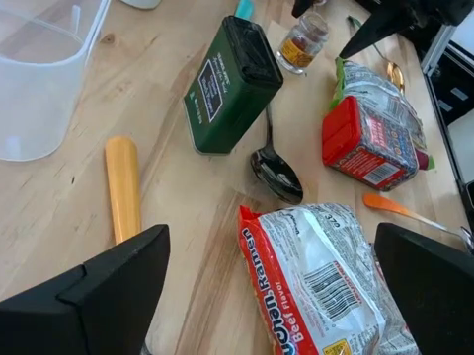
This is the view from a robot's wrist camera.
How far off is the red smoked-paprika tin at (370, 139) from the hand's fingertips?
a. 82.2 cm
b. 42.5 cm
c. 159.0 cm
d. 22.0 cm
d.

